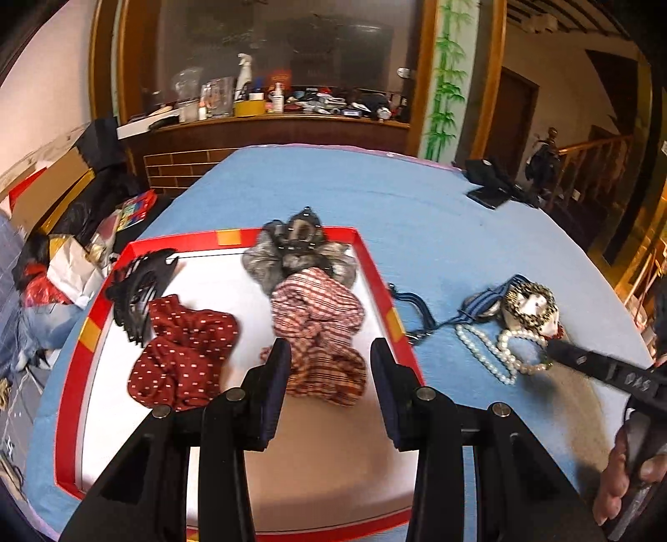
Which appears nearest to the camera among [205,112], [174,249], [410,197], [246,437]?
[246,437]

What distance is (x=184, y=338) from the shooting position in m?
0.154

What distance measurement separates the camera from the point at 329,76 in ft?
2.385

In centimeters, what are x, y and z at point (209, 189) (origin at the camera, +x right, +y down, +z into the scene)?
(-22.6, -16.7, 41.7)

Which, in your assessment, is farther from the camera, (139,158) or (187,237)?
(139,158)

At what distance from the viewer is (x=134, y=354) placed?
161 millimetres

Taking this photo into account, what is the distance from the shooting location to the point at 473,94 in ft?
2.213

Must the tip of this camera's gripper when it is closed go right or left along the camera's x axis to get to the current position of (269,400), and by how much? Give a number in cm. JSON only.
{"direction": "left", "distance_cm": 2.0}

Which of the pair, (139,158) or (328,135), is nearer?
(328,135)

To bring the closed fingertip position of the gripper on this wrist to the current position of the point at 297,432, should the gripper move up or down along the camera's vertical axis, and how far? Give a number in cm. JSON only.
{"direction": "down", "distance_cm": 6.5}

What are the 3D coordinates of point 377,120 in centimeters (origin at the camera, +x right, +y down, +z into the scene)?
(14.8, -50.9, 70.2)

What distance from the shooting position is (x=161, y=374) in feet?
0.421

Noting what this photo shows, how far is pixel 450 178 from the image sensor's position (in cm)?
57.1

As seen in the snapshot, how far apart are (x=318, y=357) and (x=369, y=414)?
57mm

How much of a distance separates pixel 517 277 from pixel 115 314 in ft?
1.303

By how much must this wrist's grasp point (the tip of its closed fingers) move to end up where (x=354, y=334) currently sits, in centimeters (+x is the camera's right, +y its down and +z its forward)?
(1.9, 1.0, 7.5)

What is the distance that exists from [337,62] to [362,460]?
1.060m

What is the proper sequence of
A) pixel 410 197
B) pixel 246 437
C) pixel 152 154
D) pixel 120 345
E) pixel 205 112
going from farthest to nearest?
1. pixel 152 154
2. pixel 205 112
3. pixel 410 197
4. pixel 120 345
5. pixel 246 437

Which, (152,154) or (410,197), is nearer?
(410,197)

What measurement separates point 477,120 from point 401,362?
948 mm

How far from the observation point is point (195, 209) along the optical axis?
355 millimetres

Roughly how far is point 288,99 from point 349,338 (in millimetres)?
960

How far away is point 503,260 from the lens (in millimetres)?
319

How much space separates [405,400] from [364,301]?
0.516 feet

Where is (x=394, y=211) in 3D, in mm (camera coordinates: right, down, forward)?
(100, -108, 389)

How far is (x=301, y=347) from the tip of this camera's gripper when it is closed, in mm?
34

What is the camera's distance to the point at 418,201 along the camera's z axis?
0.429 meters
